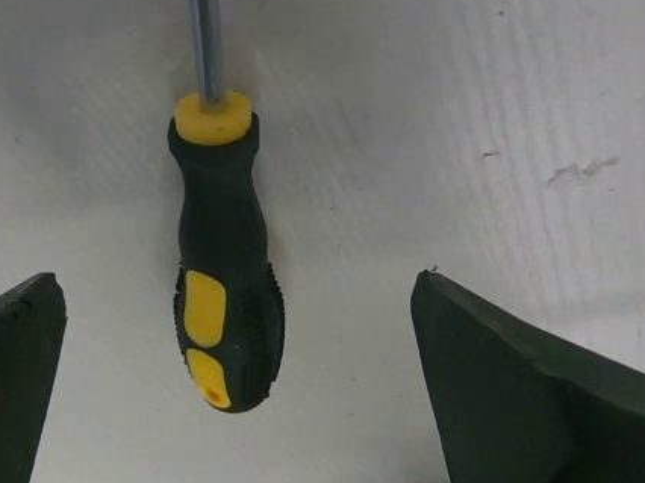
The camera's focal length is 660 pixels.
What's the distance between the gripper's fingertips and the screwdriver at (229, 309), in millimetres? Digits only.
17

